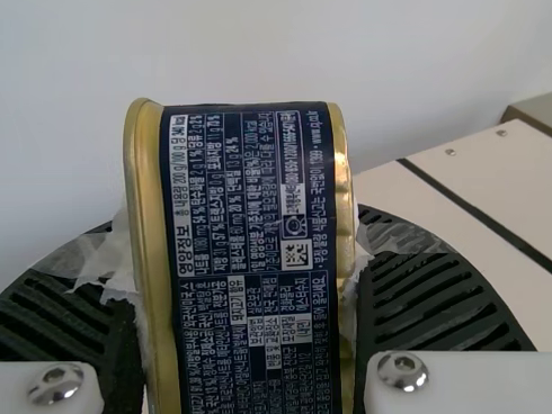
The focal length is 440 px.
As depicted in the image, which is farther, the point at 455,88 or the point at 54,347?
the point at 455,88

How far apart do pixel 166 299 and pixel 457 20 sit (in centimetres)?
54.4

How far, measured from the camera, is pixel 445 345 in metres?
0.08

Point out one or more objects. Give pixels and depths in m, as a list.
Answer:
- can (254,285): 0.096 m

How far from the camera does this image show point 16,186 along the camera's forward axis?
0.35 metres

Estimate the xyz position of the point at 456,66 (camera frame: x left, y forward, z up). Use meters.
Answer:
(-0.240, 0.574, 0.186)

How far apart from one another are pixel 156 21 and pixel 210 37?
4.8cm

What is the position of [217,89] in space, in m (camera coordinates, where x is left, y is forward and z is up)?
(0.052, 0.397, 0.106)

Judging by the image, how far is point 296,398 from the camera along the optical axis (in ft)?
0.33

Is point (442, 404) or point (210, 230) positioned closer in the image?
point (442, 404)

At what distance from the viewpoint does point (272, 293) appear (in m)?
0.10

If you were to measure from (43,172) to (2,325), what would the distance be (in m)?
0.30

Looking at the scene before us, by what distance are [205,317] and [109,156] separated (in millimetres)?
316

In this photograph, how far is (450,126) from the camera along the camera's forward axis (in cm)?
66.1

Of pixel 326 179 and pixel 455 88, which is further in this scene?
pixel 455 88

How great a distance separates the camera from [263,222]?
9.4 centimetres

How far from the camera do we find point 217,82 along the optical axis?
1.287 ft

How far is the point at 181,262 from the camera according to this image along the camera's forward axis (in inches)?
3.72
